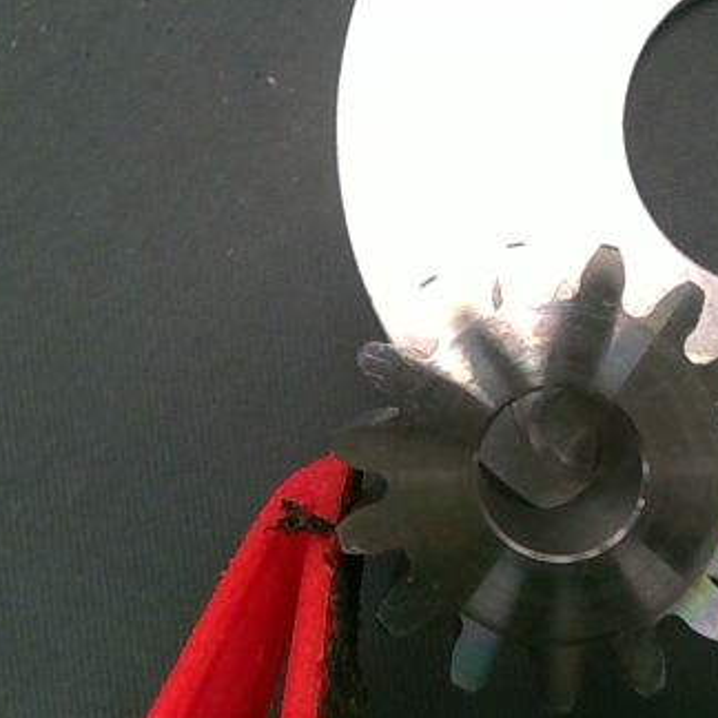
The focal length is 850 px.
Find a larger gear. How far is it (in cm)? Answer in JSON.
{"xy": [606, 475], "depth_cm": 8.1}
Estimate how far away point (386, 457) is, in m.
0.079
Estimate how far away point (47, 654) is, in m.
0.138
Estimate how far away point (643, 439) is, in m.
0.077
